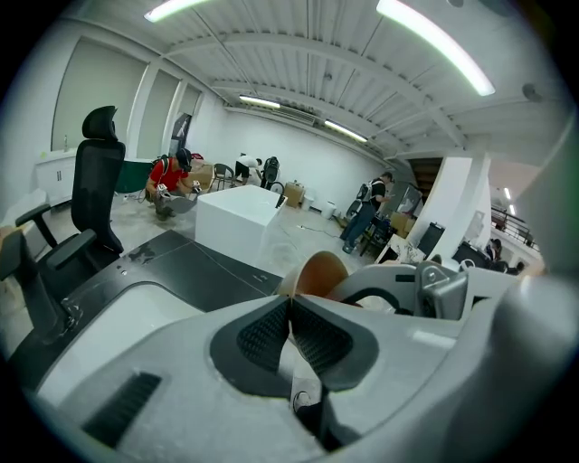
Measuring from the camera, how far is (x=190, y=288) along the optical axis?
26.0 centimetres

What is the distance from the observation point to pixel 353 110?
245.3 centimetres

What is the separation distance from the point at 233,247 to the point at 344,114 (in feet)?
12.16

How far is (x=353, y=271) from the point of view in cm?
207.1

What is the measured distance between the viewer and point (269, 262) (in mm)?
1616

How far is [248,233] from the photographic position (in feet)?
3.87

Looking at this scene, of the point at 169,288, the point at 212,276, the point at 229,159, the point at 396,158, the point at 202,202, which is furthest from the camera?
the point at 229,159

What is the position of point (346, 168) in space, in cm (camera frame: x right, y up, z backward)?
(196.0, 199.6, -423.7)

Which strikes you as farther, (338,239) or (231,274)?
(338,239)

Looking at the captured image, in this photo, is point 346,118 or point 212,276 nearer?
point 212,276

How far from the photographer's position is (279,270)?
5.067 feet

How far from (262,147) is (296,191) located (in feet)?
6.34

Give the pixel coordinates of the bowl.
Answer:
[317, 271]

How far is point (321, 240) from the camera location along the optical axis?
276.6cm

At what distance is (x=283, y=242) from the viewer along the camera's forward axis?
214.4 centimetres

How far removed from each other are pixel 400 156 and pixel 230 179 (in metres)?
4.81

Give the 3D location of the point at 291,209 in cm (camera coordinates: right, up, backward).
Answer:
(7.3, 53.4, -403.7)

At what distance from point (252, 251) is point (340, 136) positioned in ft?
15.10
